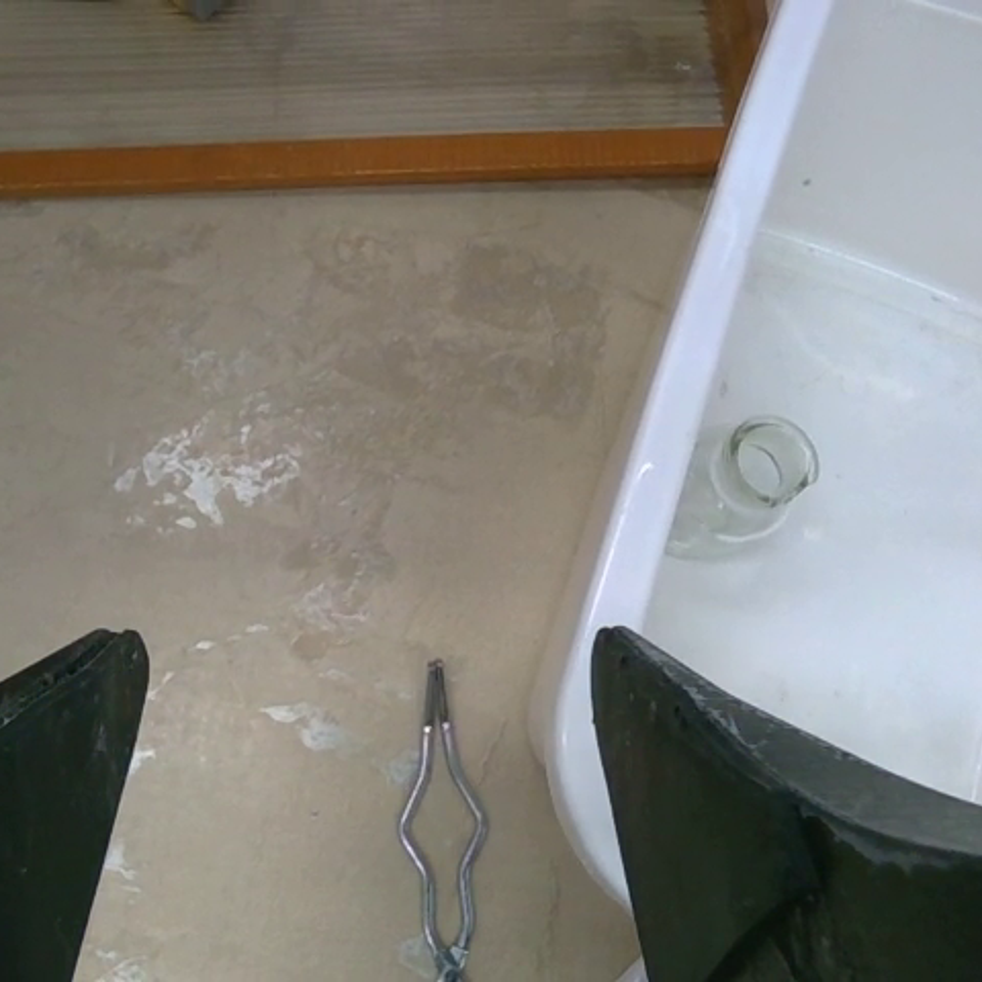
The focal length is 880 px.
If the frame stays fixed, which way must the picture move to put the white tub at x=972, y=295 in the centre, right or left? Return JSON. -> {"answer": "left"}
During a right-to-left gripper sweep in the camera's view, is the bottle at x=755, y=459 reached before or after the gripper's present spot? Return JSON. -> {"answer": "before"}
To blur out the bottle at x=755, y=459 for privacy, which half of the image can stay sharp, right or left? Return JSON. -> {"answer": "left"}
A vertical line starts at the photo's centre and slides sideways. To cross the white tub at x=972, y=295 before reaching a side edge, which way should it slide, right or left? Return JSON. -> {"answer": "right"}
